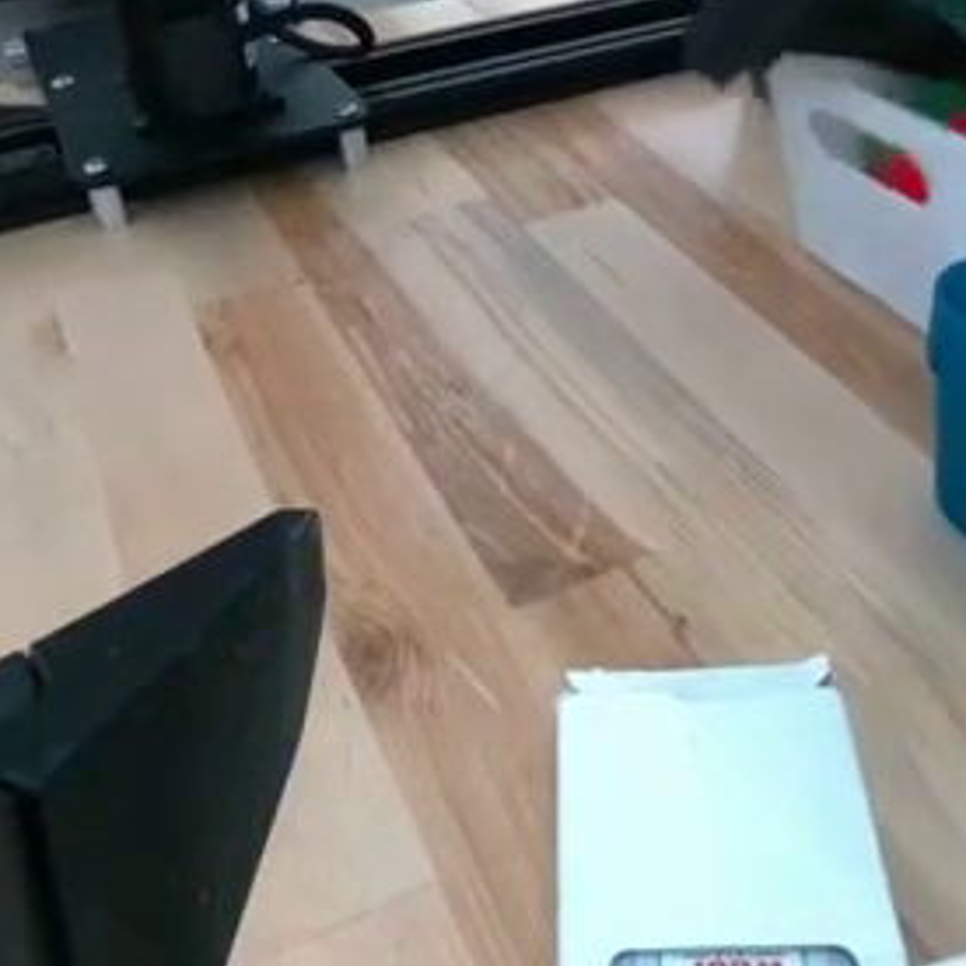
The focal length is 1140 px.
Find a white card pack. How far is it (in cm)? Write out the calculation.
Location: (729, 827)
Edge pixels: (558, 824), (873, 824)
Apparent size = 873 - 558 = 315 px
Physical size ≈ 6.0 cm
Depth = focal length · physical size / apparent size = 1140 · 6.0 / 315 = 21.7 cm
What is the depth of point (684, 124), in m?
0.533
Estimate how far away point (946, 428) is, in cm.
29.3
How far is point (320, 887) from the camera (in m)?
0.231
